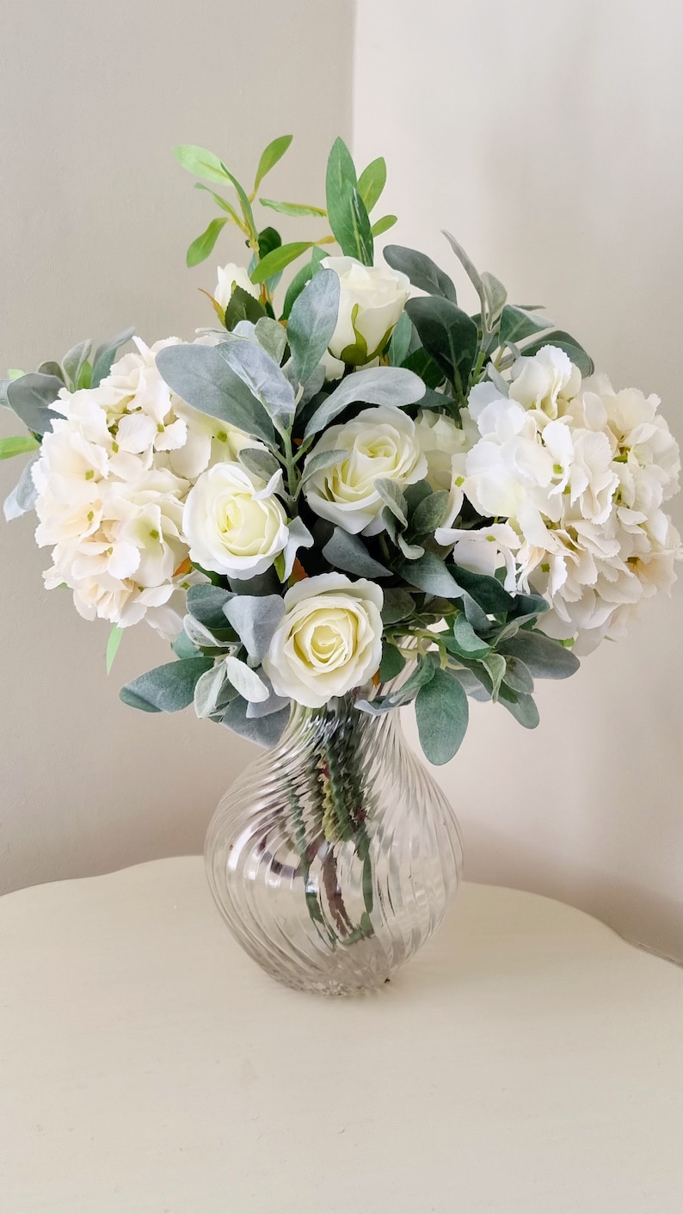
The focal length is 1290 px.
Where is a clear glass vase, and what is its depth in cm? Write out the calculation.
Location: (334, 851)
Edges: (316, 989), (351, 696)
Apparent size = sqrt((351 - 316)^2 + (989 - 696)^2) = 295 px
Physical size ≈ 20.6 cm
Distance from the camera = focal length * physical size / apparent size = 1290 * 20.6 / 295 = 90.1 cm
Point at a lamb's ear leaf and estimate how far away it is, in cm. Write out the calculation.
Location: (166, 686)
Edges: (124, 703), (212, 664)
Apparent size = sqrt((212 - 124)^2 + (703 - 664)^2) = 96 px
Physical size ≈ 6.0 cm
Distance from the camera = focal length * physical size / apparent size = 1290 * 6.0 / 96 = 80.6 cm
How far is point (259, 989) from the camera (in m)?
0.948
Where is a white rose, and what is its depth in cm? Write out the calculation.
Location: (325, 638)
Edges: (292, 697), (361, 579)
Apparent size = sqrt((361 - 292)^2 + (697 - 579)^2) = 137 px
Physical size ≈ 7.9 cm
Distance from the camera = focal length * physical size / apparent size = 1290 * 7.9 / 137 = 74.4 cm
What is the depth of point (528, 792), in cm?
118.2
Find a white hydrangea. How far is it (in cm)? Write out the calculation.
Location: (125, 492)
Edges: (113, 623), (142, 342)
Apparent size = sqrt((142 - 113)^2 + (623 - 342)^2) = 282 px
Physical size ≈ 16.6 cm
Distance from the camera = focal length * physical size / apparent size = 1290 * 16.6 / 282 = 75.9 cm
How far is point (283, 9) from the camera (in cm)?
119.2
